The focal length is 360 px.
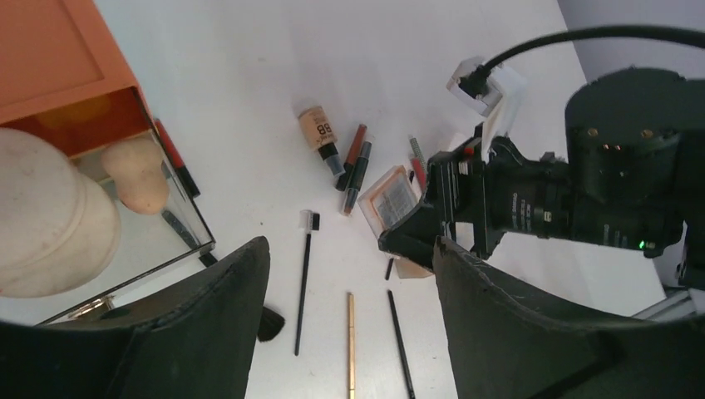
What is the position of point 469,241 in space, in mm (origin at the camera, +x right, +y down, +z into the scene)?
(93, 33, 289)

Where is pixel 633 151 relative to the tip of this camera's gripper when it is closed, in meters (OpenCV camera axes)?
(0.142, -0.042, 0.028)

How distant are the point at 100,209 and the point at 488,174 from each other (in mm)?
276

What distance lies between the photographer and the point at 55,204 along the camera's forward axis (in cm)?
22.6

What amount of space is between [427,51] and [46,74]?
1.733ft

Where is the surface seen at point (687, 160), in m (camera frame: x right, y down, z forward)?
(0.165, -0.020, 0.175)

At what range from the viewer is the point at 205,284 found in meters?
0.092

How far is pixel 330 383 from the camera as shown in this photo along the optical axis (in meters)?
0.435

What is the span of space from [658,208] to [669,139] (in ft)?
0.178

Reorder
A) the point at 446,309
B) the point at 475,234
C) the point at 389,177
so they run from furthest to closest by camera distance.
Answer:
1. the point at 389,177
2. the point at 475,234
3. the point at 446,309

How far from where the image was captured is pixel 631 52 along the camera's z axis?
69.9cm

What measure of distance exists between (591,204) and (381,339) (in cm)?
32.2

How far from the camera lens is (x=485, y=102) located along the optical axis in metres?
0.256

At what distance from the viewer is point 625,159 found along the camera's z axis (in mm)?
182

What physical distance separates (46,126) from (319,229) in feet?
0.977

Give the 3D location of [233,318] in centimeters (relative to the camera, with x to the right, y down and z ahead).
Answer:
(-3.6, 3.5, 10.5)

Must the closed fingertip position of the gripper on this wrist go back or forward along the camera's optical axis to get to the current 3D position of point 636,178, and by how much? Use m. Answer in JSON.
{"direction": "forward", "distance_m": 0.039}

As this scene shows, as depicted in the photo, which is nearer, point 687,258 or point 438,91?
point 687,258

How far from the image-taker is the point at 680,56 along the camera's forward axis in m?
0.636

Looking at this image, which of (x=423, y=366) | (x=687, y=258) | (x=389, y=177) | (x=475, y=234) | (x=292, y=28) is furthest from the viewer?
(x=292, y=28)

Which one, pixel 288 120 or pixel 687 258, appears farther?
pixel 288 120

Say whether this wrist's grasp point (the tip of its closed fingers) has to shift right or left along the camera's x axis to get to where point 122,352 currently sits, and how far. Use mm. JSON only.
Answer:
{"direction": "left", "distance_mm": 35}

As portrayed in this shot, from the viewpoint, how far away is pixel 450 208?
0.866 feet

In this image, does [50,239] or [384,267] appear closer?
[50,239]

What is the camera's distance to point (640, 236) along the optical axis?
219 mm

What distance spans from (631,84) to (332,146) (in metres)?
0.335

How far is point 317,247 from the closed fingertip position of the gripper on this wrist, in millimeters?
322
